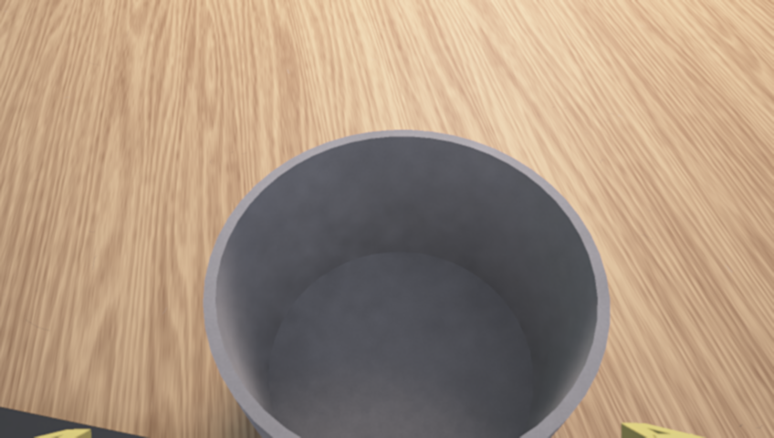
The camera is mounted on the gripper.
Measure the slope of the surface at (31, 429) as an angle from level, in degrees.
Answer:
0
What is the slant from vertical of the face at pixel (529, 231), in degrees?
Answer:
1
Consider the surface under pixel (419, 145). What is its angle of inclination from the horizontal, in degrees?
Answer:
90
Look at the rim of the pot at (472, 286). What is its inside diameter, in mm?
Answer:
136
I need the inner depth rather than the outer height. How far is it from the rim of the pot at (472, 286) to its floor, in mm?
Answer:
85
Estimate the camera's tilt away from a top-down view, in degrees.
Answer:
37
